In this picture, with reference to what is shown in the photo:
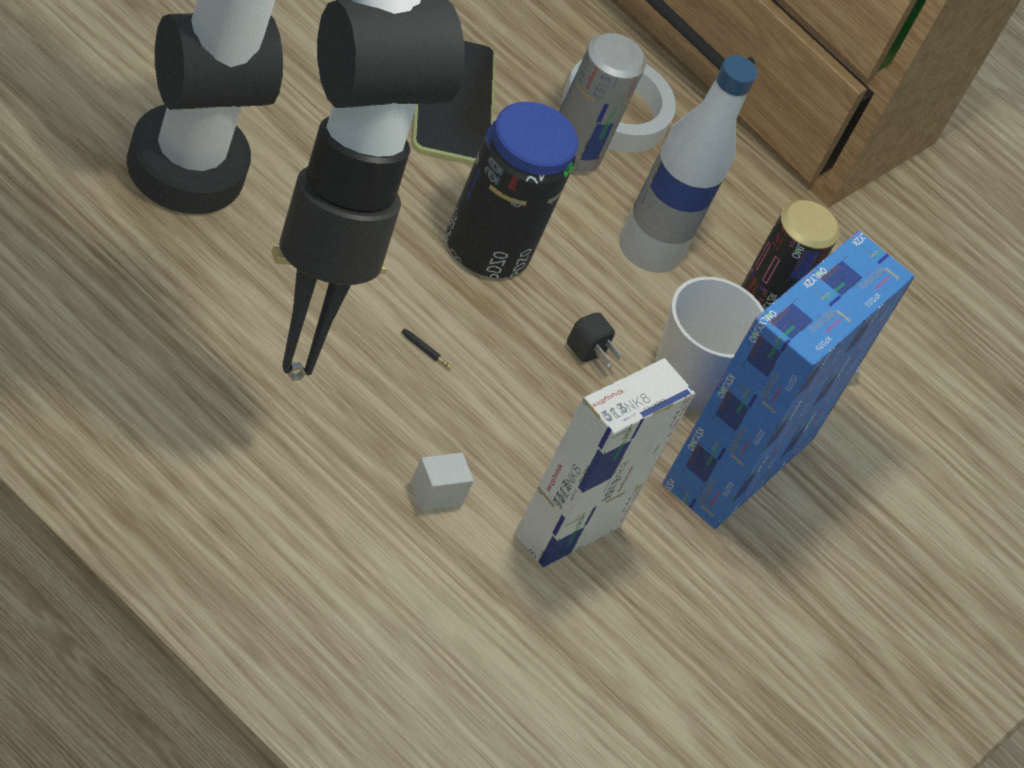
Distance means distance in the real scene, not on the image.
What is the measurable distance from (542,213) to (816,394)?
0.934ft

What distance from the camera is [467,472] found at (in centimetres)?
224.4

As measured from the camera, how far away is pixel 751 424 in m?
2.236

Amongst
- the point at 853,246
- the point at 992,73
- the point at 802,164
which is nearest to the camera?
the point at 853,246

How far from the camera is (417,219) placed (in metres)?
2.444

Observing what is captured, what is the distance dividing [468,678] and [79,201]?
53.1 cm

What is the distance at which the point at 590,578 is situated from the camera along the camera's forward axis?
2.260 m

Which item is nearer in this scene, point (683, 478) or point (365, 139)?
point (365, 139)

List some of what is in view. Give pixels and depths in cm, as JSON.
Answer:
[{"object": "plug", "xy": [425, 347], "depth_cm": 234.9}, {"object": "cup", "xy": [706, 332], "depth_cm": 241.4}]

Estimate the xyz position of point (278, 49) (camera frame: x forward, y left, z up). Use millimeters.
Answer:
(2278, 189, 270)

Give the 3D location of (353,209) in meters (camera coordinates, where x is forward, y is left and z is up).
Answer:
(2.072, 0.116, 0.128)

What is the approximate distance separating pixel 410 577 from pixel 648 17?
69.3cm

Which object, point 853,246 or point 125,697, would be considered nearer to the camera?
point 853,246

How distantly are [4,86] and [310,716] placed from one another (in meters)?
0.646

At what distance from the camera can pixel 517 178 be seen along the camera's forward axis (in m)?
2.325

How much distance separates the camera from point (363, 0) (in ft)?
6.599

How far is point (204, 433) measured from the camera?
7.337 feet

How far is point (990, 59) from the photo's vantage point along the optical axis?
419.1cm
